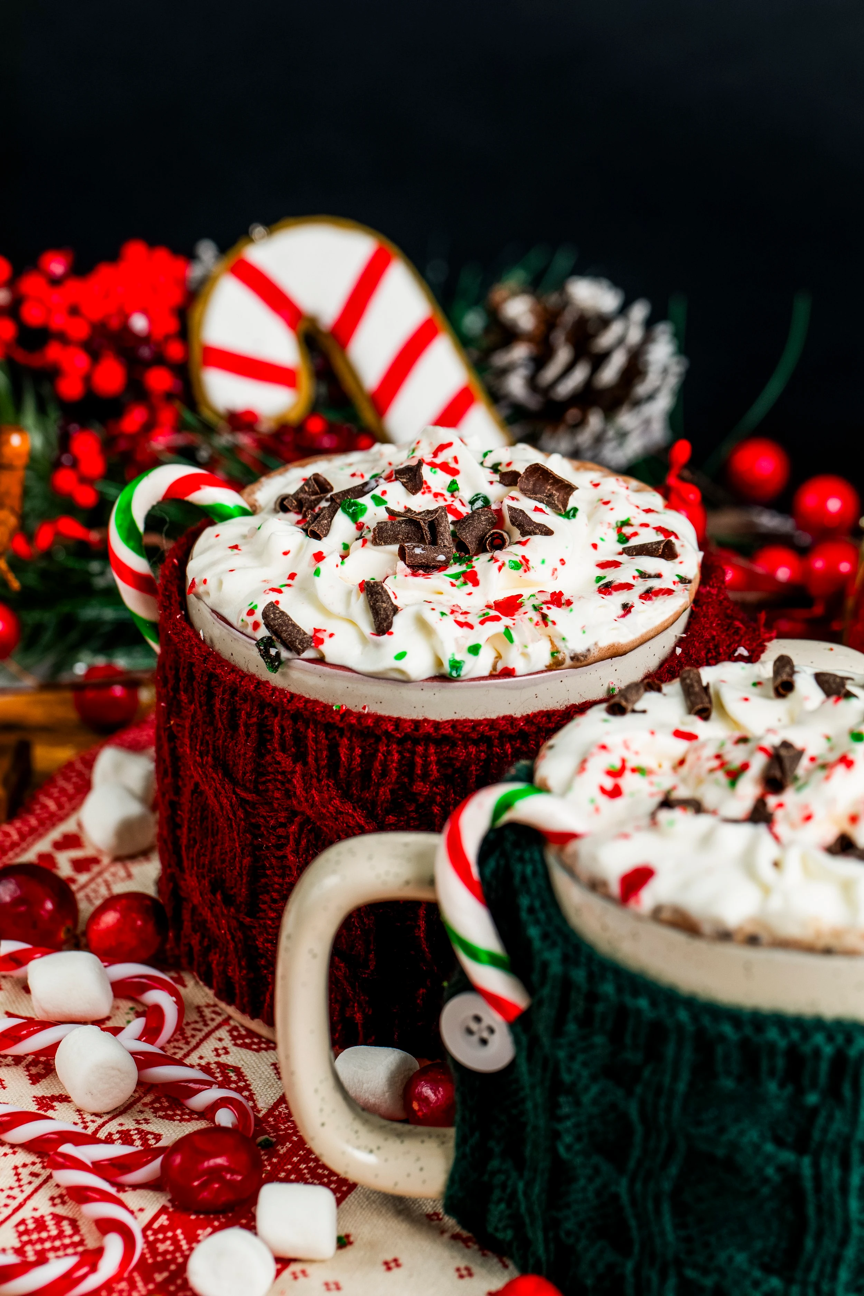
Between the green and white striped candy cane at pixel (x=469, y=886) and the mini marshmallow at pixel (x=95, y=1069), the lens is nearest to the green and white striped candy cane.
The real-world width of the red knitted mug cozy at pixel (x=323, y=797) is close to 4.1 inches.
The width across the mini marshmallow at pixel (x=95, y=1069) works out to 0.4 inches.
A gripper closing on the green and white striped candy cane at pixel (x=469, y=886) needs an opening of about 1.1 inches.
